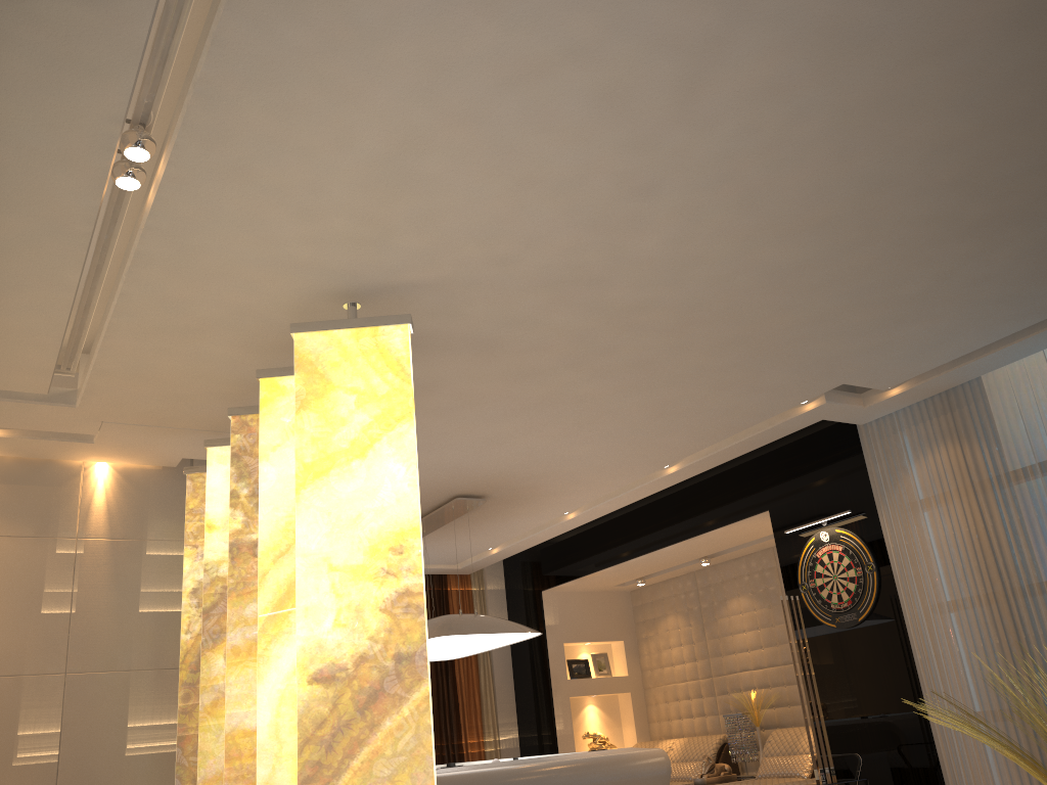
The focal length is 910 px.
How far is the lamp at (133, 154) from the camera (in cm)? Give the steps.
Edge pixels: (142, 125), (122, 190)
Actual size ≈ 21.4 cm
Apparent size = √((142 − 122)² + (190 − 125)²) = 68 px
Distance = focal length × actual size ÷ apparent size = 910 × 21.4 ÷ 68 = 286.4 cm
